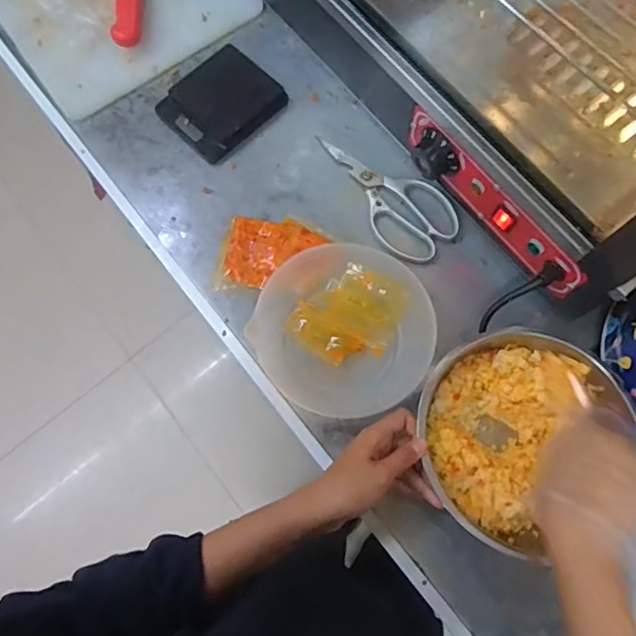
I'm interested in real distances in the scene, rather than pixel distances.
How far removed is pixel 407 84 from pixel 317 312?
0.24 meters

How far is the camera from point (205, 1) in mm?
684

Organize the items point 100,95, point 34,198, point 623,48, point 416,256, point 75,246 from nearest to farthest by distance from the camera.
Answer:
1. point 623,48
2. point 416,256
3. point 100,95
4. point 34,198
5. point 75,246

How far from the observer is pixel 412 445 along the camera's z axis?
0.46 metres

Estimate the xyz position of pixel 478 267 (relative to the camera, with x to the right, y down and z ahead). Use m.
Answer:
(0.177, -0.056, 0.588)

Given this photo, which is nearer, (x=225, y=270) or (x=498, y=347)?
(x=498, y=347)

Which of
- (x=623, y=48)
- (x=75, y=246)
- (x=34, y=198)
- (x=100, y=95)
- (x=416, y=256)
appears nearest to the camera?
(x=623, y=48)

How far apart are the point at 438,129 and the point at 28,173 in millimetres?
1672

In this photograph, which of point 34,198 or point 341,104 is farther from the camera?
point 34,198

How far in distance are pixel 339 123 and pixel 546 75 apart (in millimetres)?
232

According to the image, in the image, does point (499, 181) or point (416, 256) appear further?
point (416, 256)

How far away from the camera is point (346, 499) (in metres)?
0.42

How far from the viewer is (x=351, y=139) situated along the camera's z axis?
630 mm

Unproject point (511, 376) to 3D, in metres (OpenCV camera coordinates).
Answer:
(0.191, 0.058, 0.522)

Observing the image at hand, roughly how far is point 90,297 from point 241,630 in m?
2.08

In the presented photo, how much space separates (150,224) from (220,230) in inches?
3.16

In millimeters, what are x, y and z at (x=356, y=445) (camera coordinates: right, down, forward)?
(32, 107, 447)

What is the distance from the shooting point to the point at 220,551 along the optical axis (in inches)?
15.88

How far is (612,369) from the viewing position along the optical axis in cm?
51.5

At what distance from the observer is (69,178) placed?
1900mm

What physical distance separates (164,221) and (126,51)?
23.1 cm

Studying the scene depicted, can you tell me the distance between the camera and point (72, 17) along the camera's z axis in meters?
0.65

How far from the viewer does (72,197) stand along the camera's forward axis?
1978 millimetres
